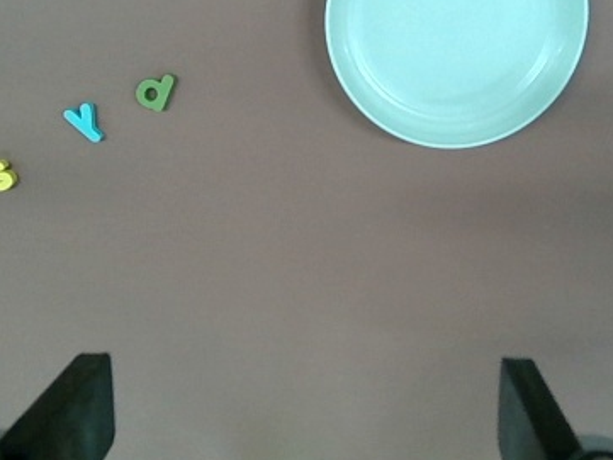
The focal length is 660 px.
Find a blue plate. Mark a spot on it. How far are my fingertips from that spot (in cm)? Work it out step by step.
Where the fingertips would meet: pixel (312, 372), depth ~ 16.4 cm
Blue plate: pixel (459, 4), depth ~ 51.1 cm
Ahead = object depth - fingertip depth = 51.1 - 16.4 = 34.7 cm
Right of the fingertips ~ 9.1 cm
Down from the fingertips ~ -16.0 cm
Distance = sqrt(ahead**2 + right**2 + down**2) = sqrt(34.7**2 + 9.1**2 + (-16.0)**2) = 39.3 cm
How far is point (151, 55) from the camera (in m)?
0.525
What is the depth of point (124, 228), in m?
0.571
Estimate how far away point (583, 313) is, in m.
0.601
